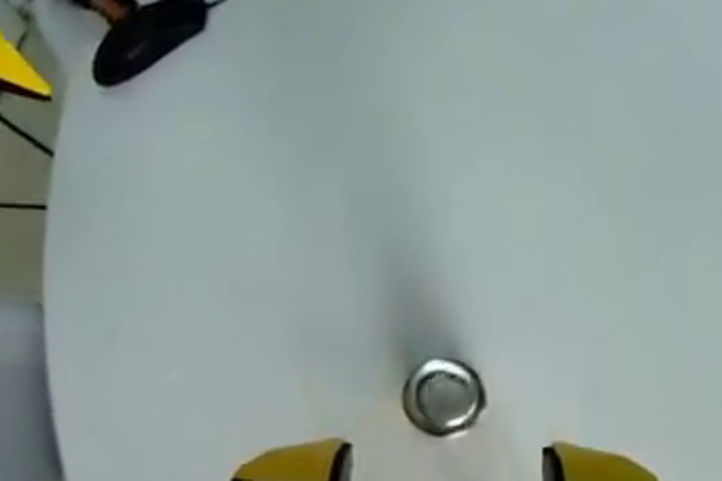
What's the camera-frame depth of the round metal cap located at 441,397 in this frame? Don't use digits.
one hundred ninety-five millimetres

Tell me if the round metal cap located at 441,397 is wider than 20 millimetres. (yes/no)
yes

